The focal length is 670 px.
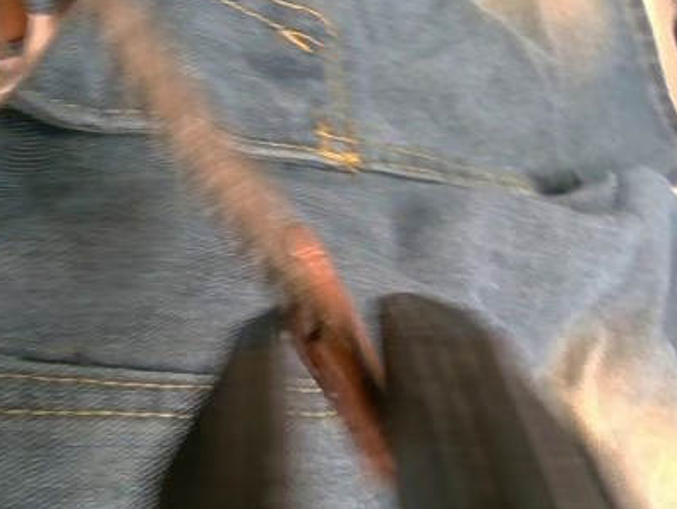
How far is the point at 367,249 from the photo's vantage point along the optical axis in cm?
18.4

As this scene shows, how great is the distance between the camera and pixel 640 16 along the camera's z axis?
40.9cm

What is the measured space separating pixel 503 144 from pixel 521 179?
0.015m

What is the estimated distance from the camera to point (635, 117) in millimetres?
377

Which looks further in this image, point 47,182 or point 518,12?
point 518,12

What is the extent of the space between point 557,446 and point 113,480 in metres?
0.087

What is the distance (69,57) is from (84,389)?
6.6cm

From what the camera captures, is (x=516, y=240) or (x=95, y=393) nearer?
(x=95, y=393)

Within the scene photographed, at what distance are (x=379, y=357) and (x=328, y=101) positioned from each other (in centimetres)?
12.1

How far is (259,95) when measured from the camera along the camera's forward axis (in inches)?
6.74

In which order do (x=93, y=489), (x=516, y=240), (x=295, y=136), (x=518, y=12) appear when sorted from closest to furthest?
(x=93, y=489) < (x=295, y=136) < (x=516, y=240) < (x=518, y=12)

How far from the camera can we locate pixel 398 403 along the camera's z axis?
0.241ft

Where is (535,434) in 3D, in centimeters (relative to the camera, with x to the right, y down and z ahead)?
(2.0, 1.8, 6.7)

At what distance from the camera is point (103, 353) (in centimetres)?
12.4

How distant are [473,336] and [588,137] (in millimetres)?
266

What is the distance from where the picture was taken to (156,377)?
0.130m

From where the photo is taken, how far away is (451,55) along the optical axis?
247 mm

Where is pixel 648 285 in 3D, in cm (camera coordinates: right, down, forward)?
(12.1, 1.2, 26.9)

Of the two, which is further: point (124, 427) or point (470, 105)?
point (470, 105)

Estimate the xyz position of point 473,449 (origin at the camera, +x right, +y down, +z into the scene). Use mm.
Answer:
(13, 19, 66)

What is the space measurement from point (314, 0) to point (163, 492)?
165mm

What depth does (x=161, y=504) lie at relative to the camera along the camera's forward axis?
64mm

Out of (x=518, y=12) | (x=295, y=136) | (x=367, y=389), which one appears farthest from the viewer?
(x=518, y=12)
